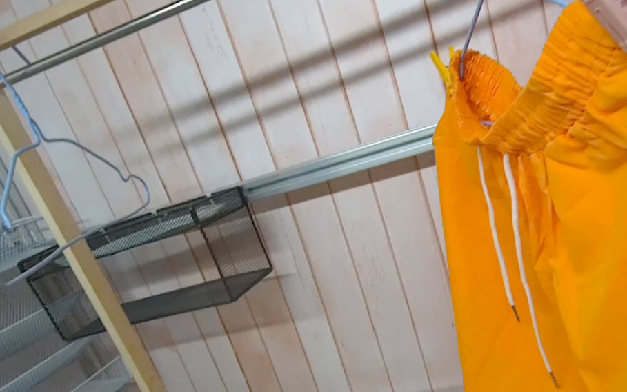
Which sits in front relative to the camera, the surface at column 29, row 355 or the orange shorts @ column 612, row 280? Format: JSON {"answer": "orange shorts @ column 612, row 280"}
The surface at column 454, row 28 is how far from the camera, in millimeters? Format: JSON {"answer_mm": 606}
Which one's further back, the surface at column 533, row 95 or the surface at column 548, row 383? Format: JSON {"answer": "surface at column 548, row 383"}
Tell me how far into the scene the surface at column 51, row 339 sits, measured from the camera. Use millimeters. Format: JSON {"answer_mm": 844}
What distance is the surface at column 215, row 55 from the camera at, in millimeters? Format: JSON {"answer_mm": 755}
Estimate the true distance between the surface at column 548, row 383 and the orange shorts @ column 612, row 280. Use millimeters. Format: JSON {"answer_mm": 207}
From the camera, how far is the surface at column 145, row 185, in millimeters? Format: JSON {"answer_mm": 861}
